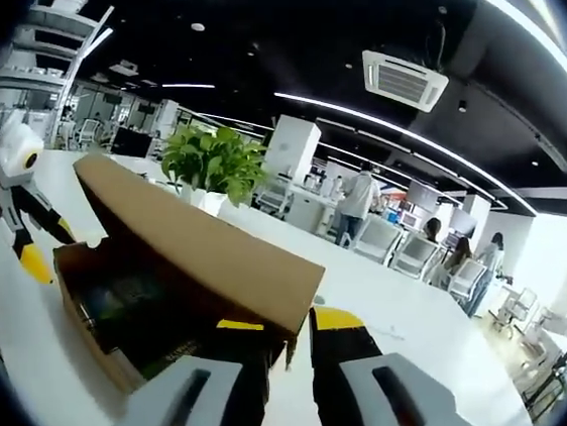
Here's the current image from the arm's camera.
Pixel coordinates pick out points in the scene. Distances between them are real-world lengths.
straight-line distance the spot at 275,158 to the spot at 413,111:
3.77m
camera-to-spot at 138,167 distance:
1.10m
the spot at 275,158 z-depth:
5.68m
